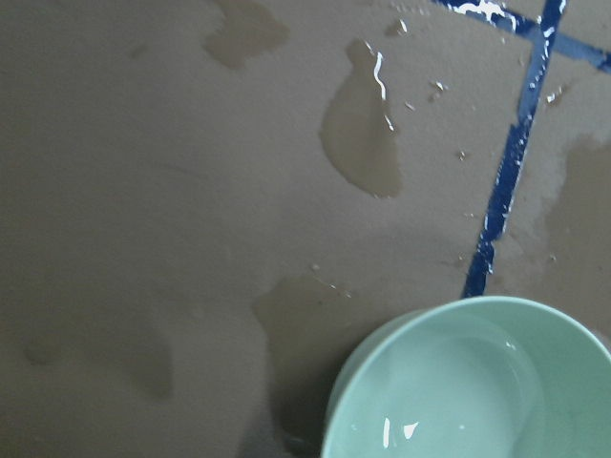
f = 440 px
**Question:** how far between the surface at <555, 24> and the surface at <433, 177>
No need to be exact.
**Answer:** 9 centimetres

**Question:** What is the distance between the camera and the surface at <586, 296>? No need to be exact.
**Answer:** 21 centimetres

**Question:** How far does the camera sit from the surface at <433, 177>? No need to be exact.
**Answer:** 19 centimetres

**Question:** Could you estimate how far the surface at <555, 24> is from the camera? No need to be exact.
**Answer:** 20 centimetres

**Question:** quick q: the surface at <384, 312> under 10 centimetres from the cam? Answer yes or no.
**Answer:** no

**Question:** Along the viewing direction, how far away is the surface at <573, 284>? No need to be exact.
**Answer:** 20 centimetres

**Question:** What is the true 3D distance from the surface at <384, 312> to the surface at <586, 296>? No need to be exact.
**Answer:** 10 centimetres

**Question:** What distance is there between the surface at <573, 284> and the surface at <149, 44>? No need to be exact.
**Answer:** 21 centimetres

